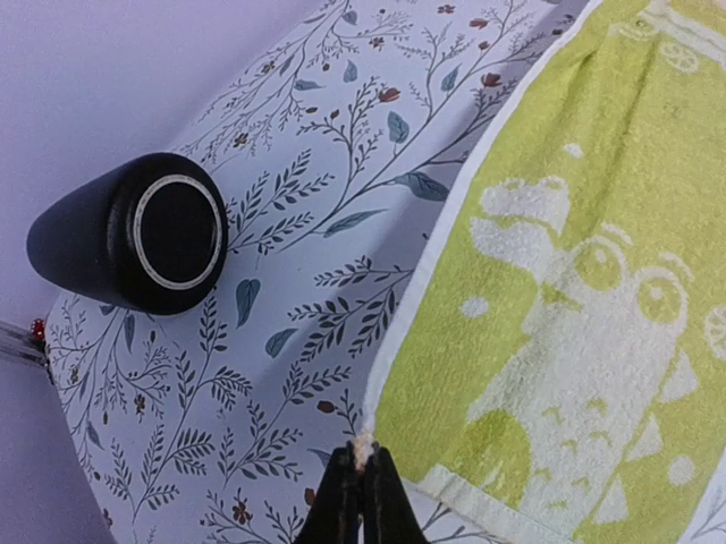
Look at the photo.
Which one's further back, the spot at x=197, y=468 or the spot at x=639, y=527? spot at x=197, y=468
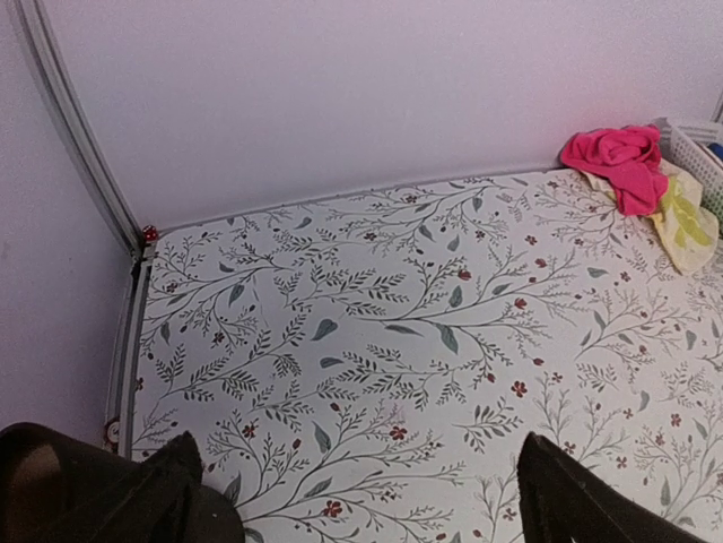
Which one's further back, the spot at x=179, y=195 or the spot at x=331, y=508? spot at x=179, y=195
